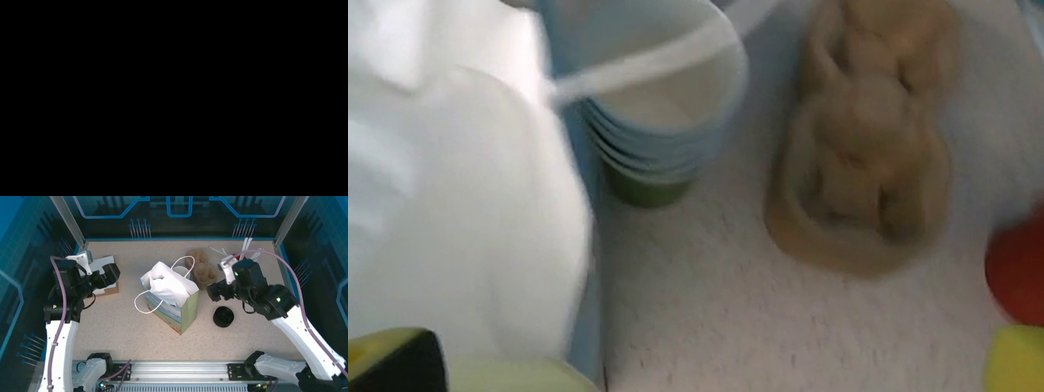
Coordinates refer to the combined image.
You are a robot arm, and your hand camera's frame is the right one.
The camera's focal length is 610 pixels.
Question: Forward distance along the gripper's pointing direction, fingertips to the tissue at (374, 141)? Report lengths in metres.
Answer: 0.135 m.

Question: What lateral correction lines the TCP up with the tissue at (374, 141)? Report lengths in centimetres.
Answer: Left: 12.6 cm.

